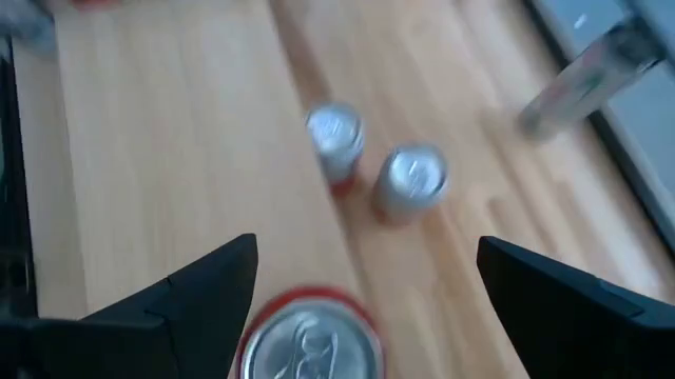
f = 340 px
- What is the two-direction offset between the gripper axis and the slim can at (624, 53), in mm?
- 252 millimetres right / 63 millimetres up
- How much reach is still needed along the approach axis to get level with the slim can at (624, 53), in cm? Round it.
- 25 centimetres
